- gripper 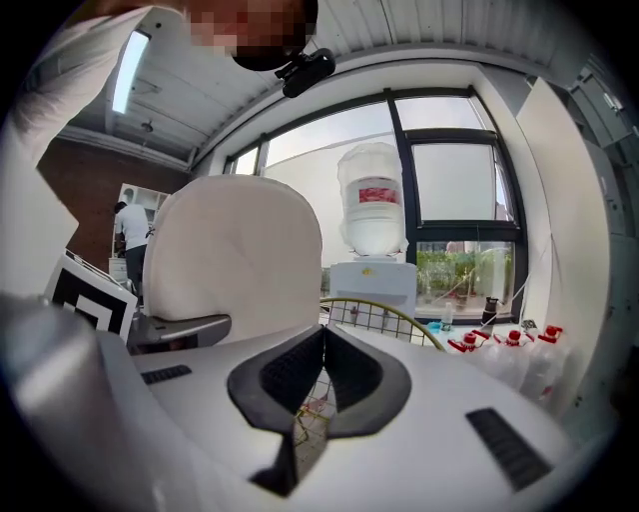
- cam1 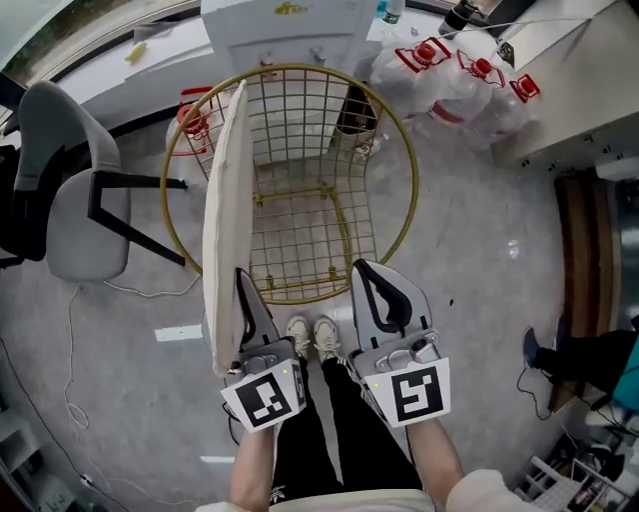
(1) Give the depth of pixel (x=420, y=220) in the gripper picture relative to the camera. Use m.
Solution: 0.932 m
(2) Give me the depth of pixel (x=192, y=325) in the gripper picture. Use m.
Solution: 0.133 m
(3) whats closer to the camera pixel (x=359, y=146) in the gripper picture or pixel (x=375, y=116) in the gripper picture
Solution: pixel (x=359, y=146) in the gripper picture
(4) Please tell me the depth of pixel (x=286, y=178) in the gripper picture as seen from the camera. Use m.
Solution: 1.584 m
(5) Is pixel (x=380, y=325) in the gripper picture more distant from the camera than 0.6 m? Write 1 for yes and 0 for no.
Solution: 0
